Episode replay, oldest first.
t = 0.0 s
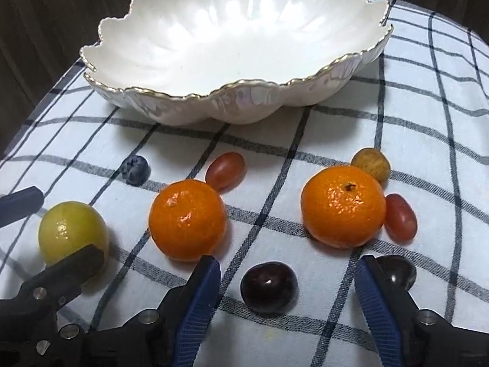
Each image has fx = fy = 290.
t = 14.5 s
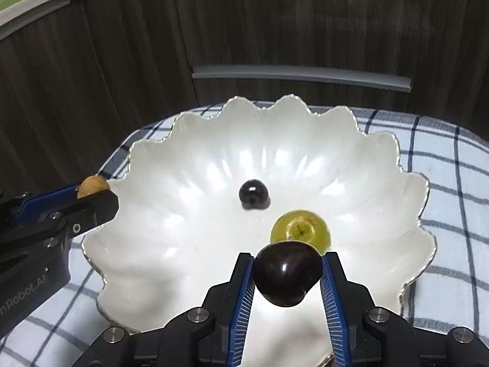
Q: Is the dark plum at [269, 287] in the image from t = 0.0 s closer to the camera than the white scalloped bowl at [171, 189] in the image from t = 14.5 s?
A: yes
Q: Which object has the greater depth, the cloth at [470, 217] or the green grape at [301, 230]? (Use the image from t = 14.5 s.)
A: cloth
